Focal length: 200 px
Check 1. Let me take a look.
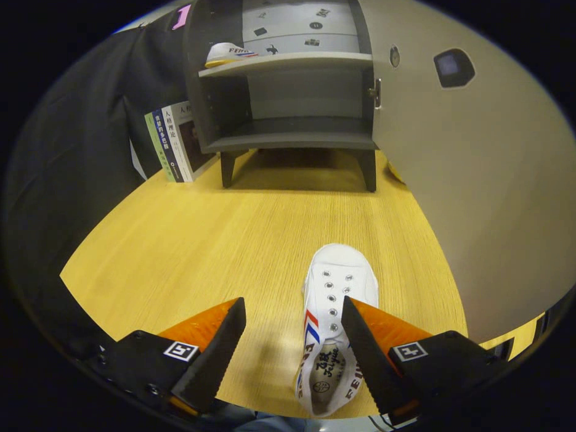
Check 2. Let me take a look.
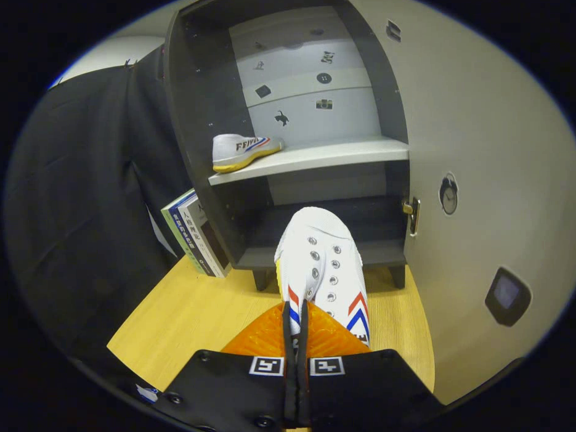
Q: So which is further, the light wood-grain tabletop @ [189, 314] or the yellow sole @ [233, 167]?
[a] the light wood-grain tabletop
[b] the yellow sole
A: a
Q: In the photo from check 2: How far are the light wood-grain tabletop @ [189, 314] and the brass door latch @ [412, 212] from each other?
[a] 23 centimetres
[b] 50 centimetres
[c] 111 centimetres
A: b
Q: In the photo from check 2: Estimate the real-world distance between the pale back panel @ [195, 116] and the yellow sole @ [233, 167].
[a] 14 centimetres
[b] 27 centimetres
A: a
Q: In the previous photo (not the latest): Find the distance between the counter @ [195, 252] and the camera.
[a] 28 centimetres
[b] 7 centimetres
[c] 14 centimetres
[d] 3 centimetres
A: a
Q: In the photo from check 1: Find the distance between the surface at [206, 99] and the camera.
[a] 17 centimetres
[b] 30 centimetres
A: b
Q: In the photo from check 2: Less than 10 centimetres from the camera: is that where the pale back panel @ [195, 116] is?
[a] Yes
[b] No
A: b
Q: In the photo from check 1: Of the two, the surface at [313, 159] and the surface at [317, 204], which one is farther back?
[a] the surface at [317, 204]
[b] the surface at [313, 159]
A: b
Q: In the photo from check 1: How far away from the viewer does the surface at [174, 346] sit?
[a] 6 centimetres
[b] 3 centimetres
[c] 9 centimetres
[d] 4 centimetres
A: a
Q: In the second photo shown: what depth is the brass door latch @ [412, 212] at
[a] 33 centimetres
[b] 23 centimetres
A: b
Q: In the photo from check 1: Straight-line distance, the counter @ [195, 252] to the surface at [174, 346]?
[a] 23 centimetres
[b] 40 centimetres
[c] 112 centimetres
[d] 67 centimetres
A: a
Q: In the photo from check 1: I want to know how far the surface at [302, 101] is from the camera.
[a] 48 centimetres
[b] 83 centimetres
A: a
